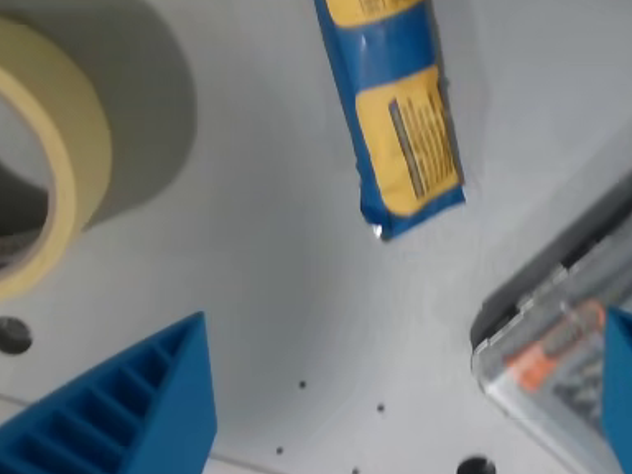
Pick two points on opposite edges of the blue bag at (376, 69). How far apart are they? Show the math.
Physical size ≈ 3.8 cm
Opposite edges: (335, 80), (439, 55)
Apparent size = √((439 − 335)² + (80 − 55)²) = 107 px
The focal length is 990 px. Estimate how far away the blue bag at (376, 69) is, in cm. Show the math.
Distance = focal length × physical size ÷ apparent size = 990 × 3.8 ÷ 107 = 35.2 cm
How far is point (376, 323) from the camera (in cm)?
42.2
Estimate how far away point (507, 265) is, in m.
0.41
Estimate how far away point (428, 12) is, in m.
0.37
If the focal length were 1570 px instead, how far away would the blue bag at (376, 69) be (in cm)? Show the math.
Distance = focal length × physical size ÷ apparent size = 1570 × 3.8 ÷ 107 = 55.8 cm
